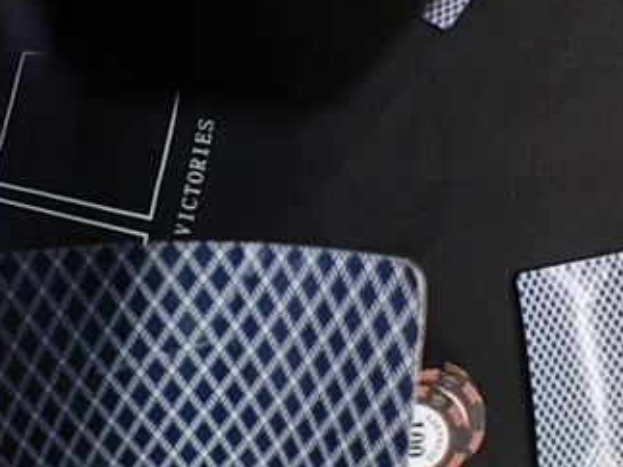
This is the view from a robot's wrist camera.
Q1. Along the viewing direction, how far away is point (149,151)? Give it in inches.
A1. 11.3 inches

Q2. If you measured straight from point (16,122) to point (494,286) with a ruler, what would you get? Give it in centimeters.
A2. 23.8 centimeters

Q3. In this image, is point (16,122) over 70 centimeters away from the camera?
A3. Nope

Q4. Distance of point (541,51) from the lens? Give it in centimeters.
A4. 25.7 centimeters

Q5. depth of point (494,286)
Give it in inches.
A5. 10.0 inches

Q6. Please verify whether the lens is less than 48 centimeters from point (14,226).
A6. Yep

